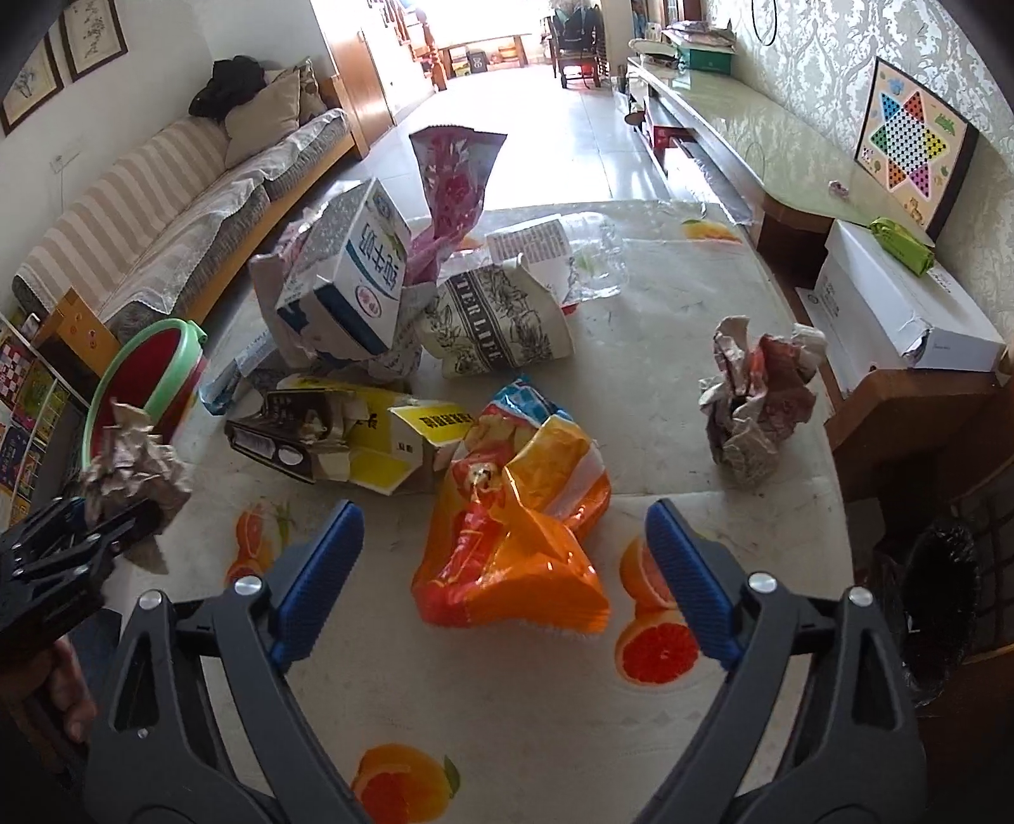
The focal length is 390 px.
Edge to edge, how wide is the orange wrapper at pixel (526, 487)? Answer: 7.1 centimetres
